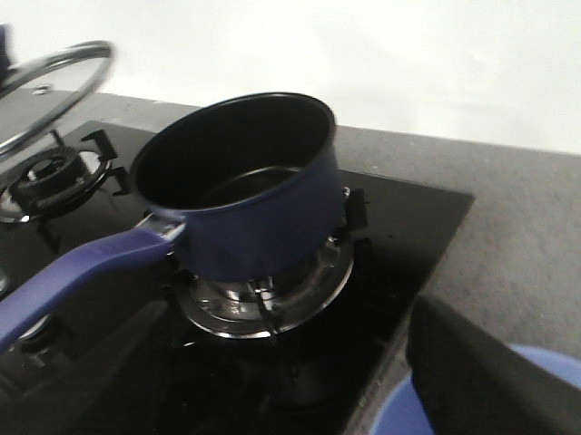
Ranking the surface at (x=245, y=179) and the surface at (x=308, y=60) by depth, the farther comes out as the surface at (x=308, y=60).
Between the surface at (x=55, y=250) and the surface at (x=354, y=261), the one lying at greater depth is the surface at (x=55, y=250).
Relative to the camera, the surface at (x=371, y=288) sits at a depth of 16 in.
The depth of the surface at (x=299, y=139) is 16 in.
Measured from the camera, the surface at (x=171, y=299) is 17 in away.
The distance from the surface at (x=299, y=139) to the surface at (x=354, y=261) is 5 in.
